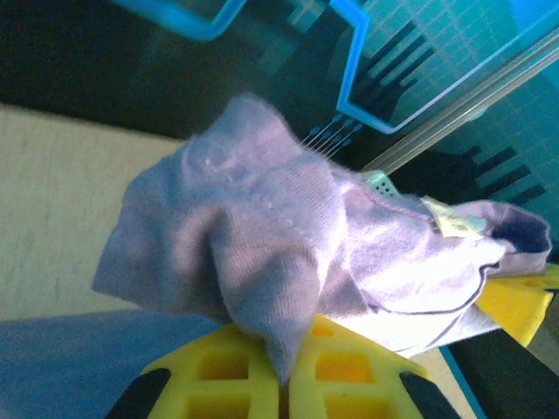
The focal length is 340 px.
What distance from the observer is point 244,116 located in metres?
0.088

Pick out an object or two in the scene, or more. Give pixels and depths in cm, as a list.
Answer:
- lavender t-shirt (262, 227): 7.1 cm

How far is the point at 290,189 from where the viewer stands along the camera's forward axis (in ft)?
0.259

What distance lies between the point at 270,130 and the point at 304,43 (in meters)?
0.361

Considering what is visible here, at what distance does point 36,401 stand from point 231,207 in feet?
0.789

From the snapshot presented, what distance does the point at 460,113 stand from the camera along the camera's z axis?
683 millimetres

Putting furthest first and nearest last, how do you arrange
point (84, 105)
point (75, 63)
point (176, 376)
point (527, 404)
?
point (527, 404) → point (84, 105) → point (75, 63) → point (176, 376)

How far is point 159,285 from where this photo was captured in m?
0.080

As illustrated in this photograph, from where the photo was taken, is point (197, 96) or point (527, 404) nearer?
point (197, 96)

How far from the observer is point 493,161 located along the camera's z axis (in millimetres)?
665

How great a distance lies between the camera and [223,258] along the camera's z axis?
70mm

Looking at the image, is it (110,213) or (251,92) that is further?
(251,92)

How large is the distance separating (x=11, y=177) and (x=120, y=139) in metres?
0.125

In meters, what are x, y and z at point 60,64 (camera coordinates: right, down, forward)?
(-0.198, -0.131, 0.304)

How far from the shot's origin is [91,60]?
0.313 m

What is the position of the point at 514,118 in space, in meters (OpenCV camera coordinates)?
(0.450, -0.174, 0.643)

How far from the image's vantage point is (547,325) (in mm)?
191

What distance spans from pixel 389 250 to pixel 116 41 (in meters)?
0.316
